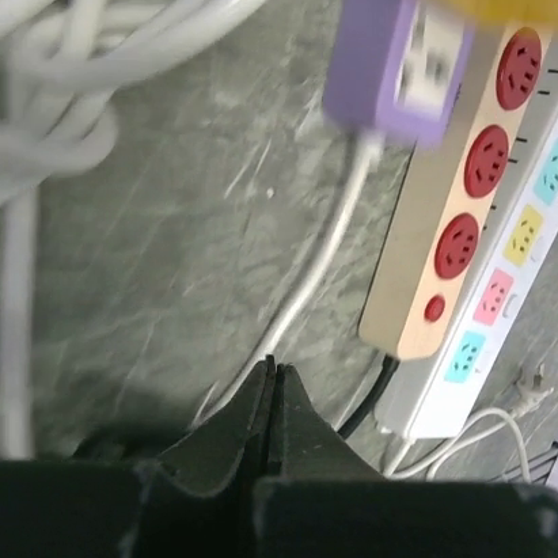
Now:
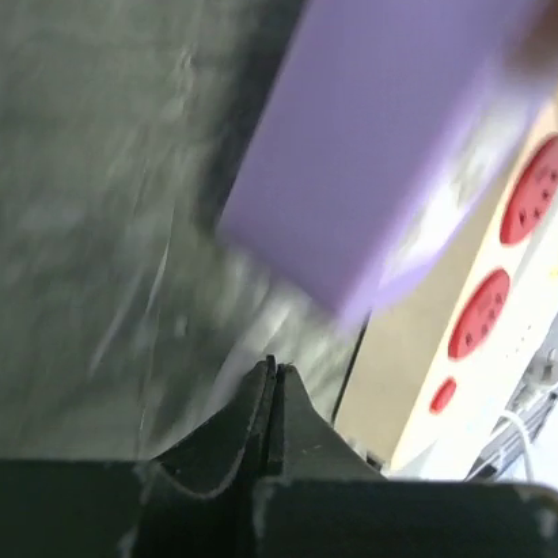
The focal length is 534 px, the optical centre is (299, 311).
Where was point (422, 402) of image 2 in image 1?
[418, 303]
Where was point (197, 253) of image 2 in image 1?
[287, 153]
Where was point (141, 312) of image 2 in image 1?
[256, 178]
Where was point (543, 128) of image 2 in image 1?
[488, 117]
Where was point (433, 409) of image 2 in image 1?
[427, 317]
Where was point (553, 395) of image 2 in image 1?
[555, 442]
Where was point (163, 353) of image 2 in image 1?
[262, 211]
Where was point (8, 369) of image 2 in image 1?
[195, 183]
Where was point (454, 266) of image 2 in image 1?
[436, 202]
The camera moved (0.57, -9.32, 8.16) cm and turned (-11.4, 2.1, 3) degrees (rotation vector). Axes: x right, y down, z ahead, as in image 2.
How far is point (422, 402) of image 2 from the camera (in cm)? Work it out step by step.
Same point in image 1: (418, 303)
Lens distortion: small
Without the rotation = (418, 303) rotated by (11.4, -2.1, -3) degrees = (397, 190)
Shift in y = 190 − 402 = -212 px
Pixels from centre = 190 − 311 = -121 px
Depth = (focal length × move down − pixels from centre × move ahead) ÷ shift = (534 × (-9.32) − (-121) × 8.16) ÷ (-212) = (-4976.88 − (-987.36)) ÷ (-212) = -3989.52 ÷ (-212) = 18.8 cm
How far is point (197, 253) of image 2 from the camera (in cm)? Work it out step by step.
Same point in image 1: (287, 153)
Lens distortion: small
Without the rotation = (287, 153) rotated by (11.4, -2.1, -3) degrees = (254, 30)
Shift in y = 30 − 253 = -223 px
Pixels from centre = 30 − 311 = -281 px
Depth = (focal length × move down − pixels from centre × move ahead) ÷ shift = (534 × (-9.32) − (-281) × 8.16) ÷ (-223) = (-4976.88 − (-2292.96)) ÷ (-223) = -2683.92 ÷ (-223) = 12.0 cm
